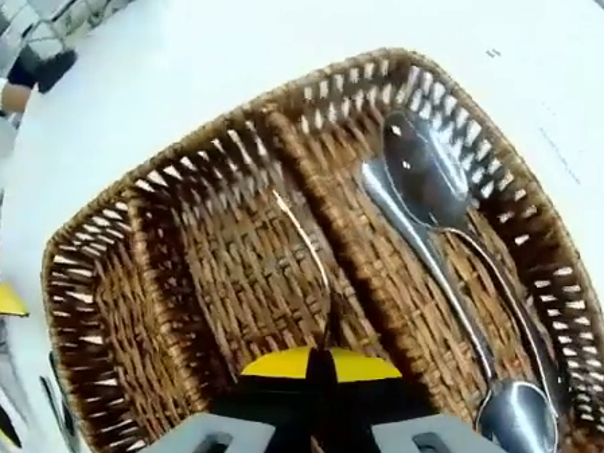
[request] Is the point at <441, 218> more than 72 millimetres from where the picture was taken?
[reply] yep
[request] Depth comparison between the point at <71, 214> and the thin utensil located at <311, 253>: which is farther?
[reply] point at <71, 214>
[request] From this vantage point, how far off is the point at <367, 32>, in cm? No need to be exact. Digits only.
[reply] 20
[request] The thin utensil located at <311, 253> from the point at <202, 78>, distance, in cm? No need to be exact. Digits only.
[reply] 17
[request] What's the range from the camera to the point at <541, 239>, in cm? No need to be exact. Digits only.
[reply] 10
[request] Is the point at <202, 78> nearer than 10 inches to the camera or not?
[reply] yep
